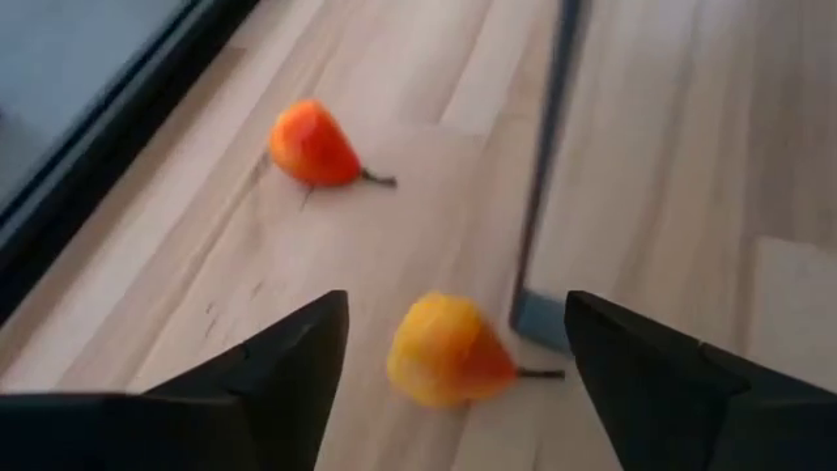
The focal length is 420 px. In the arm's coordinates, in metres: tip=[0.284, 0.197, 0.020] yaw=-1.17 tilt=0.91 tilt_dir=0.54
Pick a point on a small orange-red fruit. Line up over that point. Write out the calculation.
Small orange-red fruit: at (445, 353)
Where the gripper would land: (464, 322)
Offset right in the image ≈ -0.005 m
Offset up in the image ≈ -0.009 m
Image right, in the arm's axes = (cos(yaw), sin(yaw)) = (cos(-1.17), sin(-1.17)) = (0.390, -0.921)
Image up, in the arm's axes = (-sin(yaw), cos(yaw)) = (0.921, 0.390)
Move = offset right × image right + offset up × image up = -0.005 × (0.390, -0.921) + (-0.009) × (0.921, 0.390) = (-0.010, 0.001) m
New position = tip + move = (0.284, 0.197) + (-0.010, 0.001) = (0.274, 0.198) m
Distance to move = √((-0.010)² + 0.001²) = 0.010 m
Lined up to begin with (within 0.02 m)? 0.010 < 0.02, so yes
